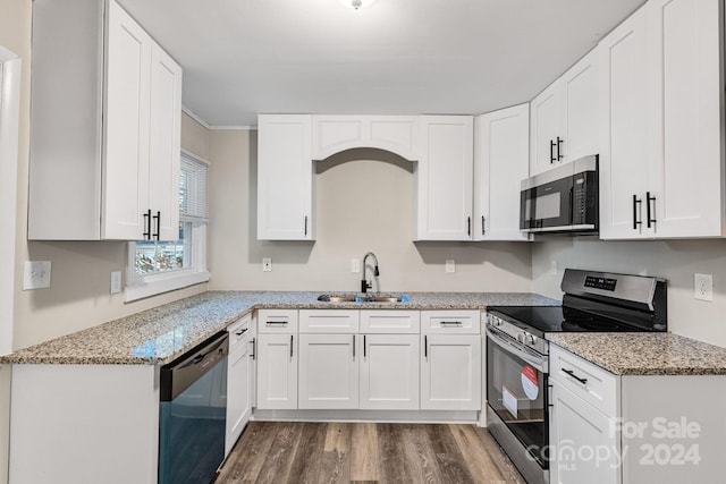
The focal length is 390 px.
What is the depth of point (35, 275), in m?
1.625
